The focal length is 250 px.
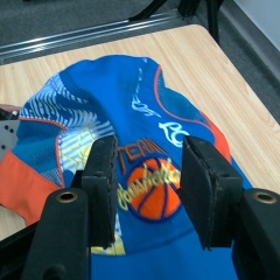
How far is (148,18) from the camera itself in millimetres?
1460

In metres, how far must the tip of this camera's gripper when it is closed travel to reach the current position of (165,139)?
0.04

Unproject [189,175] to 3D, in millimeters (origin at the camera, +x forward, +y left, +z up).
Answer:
(93, -18, -13)

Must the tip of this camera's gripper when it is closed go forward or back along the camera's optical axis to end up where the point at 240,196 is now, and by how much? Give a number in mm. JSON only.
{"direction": "back", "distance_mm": 39}

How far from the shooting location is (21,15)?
4.427ft

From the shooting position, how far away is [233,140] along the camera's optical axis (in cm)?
47.2

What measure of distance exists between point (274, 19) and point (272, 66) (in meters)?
0.24

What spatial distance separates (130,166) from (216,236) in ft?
0.18

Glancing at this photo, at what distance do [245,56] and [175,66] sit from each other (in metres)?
1.17

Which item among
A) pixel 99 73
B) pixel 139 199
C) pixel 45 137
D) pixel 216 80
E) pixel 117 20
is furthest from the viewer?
pixel 117 20

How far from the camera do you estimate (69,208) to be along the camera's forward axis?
0.207 feet

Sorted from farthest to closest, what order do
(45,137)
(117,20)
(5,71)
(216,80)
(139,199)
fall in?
(117,20) > (216,80) > (5,71) > (45,137) > (139,199)

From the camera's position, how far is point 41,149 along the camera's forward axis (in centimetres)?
16.9

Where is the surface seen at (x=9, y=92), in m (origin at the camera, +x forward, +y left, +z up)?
(0.438, 0.231, 0.084)

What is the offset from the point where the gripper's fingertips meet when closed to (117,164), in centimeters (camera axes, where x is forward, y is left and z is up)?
(1.1, 1.5, -0.5)

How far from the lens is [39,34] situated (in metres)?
1.32

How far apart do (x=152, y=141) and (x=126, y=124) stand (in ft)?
0.05

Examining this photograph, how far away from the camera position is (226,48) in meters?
1.53

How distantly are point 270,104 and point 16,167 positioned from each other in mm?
1437

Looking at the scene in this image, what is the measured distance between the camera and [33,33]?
1311 millimetres

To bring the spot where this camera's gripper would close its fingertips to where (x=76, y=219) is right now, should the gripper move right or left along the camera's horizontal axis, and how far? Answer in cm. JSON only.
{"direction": "left", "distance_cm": 1.8}

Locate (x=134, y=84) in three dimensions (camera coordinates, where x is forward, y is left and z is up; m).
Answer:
(0.175, 0.004, 0.038)

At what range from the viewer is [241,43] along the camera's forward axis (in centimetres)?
156.1

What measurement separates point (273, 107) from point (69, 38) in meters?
1.15

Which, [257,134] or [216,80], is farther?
[216,80]

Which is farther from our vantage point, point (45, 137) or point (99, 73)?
point (45, 137)

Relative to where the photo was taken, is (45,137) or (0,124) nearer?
(45,137)
